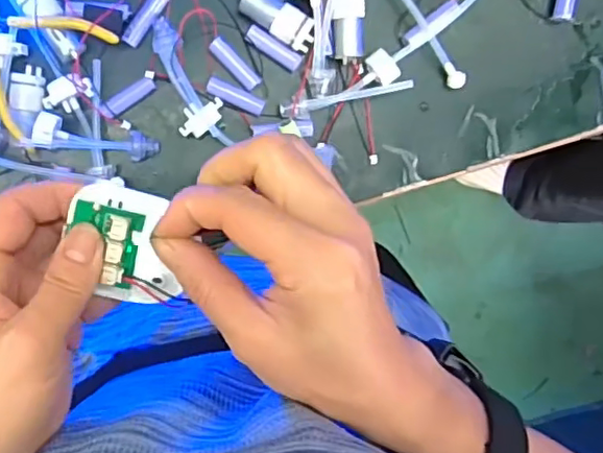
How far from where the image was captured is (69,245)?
0.24 metres

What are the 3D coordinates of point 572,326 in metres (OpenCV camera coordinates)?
(0.620, 0.233, 1.514)

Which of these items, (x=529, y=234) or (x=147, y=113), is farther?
(x=529, y=234)

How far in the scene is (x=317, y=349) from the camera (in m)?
0.23

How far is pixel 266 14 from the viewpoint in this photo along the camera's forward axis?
19.56 inches

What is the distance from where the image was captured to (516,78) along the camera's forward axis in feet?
1.85

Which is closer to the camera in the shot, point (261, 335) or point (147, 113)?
point (261, 335)

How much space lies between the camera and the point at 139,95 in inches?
19.61

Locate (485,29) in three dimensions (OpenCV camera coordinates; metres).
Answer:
(0.155, -0.170, 0.557)

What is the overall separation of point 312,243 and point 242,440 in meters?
0.08

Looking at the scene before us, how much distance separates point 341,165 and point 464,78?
0.12 meters

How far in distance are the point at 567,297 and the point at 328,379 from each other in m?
1.39

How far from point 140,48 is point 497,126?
0.31 meters

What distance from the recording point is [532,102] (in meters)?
0.56

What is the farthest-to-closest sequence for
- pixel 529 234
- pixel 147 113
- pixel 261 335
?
1. pixel 529 234
2. pixel 147 113
3. pixel 261 335

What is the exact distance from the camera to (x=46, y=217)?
248 millimetres

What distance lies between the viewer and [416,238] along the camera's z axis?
4.709 feet

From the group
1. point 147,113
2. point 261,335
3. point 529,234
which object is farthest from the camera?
point 529,234

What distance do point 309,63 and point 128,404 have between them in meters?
0.34

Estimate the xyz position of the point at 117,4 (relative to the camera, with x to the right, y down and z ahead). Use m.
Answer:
(-0.150, -0.178, 0.483)

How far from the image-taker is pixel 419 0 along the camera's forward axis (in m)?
0.54
